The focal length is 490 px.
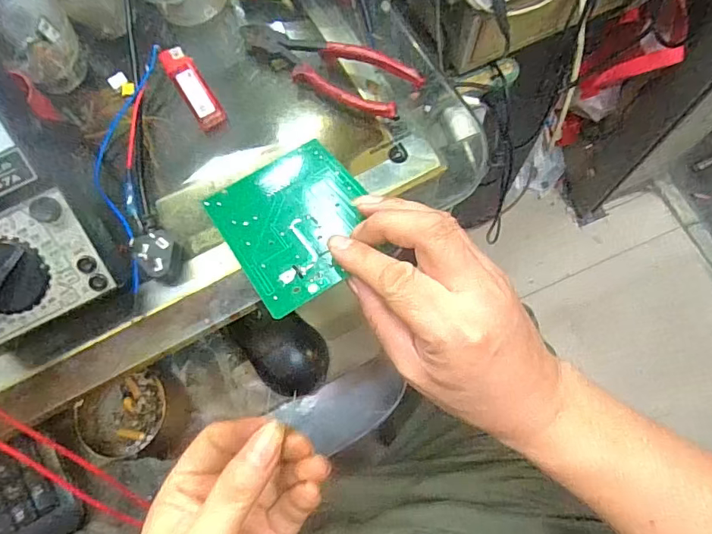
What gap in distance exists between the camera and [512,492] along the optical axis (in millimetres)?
466

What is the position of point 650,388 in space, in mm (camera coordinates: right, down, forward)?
(713, 294, 1176)

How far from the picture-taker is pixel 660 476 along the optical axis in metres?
0.277

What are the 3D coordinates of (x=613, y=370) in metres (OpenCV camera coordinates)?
(0.630, 0.253, 1.189)

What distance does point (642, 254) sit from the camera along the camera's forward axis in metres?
1.249

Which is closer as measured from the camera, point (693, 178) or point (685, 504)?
point (685, 504)

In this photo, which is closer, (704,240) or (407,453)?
(407,453)

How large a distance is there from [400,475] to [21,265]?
0.393 meters

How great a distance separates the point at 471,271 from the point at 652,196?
1.283m

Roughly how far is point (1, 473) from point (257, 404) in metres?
0.217

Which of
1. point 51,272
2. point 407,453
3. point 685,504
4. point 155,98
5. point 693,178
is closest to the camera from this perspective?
point 685,504

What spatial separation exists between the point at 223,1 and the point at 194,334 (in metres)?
0.293

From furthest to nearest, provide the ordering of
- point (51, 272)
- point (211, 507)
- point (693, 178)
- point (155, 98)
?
point (693, 178)
point (155, 98)
point (51, 272)
point (211, 507)

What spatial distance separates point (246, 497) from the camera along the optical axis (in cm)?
24.2

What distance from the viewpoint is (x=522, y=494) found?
46.2 cm

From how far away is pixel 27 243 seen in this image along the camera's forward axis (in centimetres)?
29.7

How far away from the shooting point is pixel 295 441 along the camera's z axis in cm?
25.3

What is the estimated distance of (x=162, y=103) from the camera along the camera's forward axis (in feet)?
1.409

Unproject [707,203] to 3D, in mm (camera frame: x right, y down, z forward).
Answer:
(1076, -194, 1492)

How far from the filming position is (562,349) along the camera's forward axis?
46.85 inches

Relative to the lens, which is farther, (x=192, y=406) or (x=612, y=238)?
(x=612, y=238)

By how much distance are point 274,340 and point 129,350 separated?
121mm

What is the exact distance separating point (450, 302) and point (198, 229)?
0.675ft
